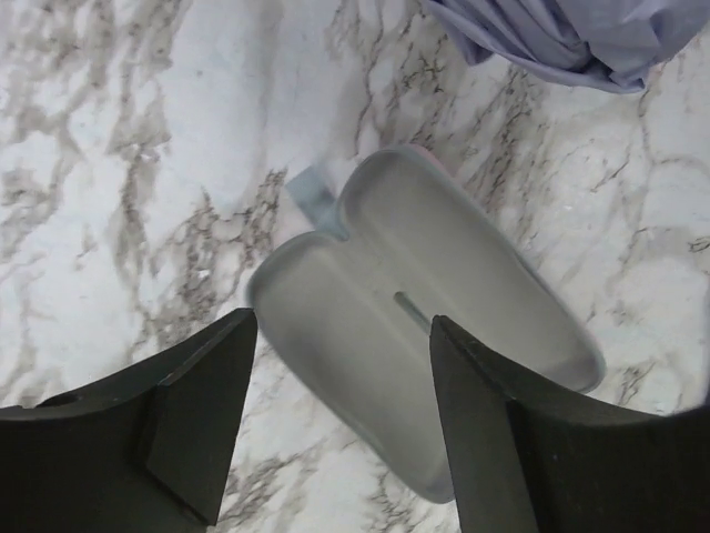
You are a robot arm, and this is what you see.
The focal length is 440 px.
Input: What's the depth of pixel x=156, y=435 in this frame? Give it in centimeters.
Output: Roughly 7.9cm from the viewpoint.
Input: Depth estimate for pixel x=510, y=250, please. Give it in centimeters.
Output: 27.6cm from the camera.
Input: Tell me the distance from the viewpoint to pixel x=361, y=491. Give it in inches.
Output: Estimated at 12.4in.
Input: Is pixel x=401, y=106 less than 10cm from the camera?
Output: nope
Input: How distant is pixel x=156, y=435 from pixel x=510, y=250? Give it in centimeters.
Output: The distance is about 24.2cm.
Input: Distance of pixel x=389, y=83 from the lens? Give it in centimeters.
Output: It's 26.8cm away.
